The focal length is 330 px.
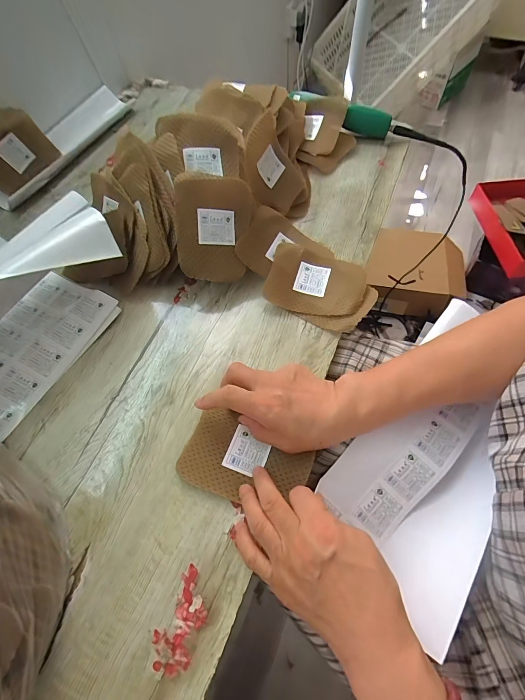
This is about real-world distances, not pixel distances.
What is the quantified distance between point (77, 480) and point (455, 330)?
0.411 metres

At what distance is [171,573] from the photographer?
0.295 m

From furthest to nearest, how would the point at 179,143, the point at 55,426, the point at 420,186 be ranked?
the point at 420,186 > the point at 179,143 > the point at 55,426

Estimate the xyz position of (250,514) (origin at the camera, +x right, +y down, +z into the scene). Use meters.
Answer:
(-0.010, 0.138, 0.279)

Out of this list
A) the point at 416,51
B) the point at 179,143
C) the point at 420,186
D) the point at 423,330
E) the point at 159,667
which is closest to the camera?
the point at 159,667

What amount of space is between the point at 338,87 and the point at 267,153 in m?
1.570

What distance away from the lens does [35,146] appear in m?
0.561

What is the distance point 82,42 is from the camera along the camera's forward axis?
621 millimetres

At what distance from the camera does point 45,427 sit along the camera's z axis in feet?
1.207

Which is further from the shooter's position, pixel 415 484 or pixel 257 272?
pixel 257 272

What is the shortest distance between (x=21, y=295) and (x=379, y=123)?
0.632m

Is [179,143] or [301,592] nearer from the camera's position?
[301,592]

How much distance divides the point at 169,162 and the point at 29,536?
40.6cm

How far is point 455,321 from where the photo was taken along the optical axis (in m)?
0.402

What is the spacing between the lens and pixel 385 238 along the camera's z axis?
0.971 metres

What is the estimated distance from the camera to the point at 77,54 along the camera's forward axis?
625 millimetres

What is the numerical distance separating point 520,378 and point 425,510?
0.163 meters

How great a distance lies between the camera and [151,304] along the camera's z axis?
0.442 m

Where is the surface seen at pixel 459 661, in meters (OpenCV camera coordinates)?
(0.164, 0.258, 0.277)

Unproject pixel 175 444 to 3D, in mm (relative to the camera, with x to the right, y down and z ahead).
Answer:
(-91, 99, 350)

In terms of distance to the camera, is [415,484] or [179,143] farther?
[179,143]

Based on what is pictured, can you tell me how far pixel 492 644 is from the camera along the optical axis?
0.265m

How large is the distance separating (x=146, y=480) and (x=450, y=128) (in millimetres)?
1890
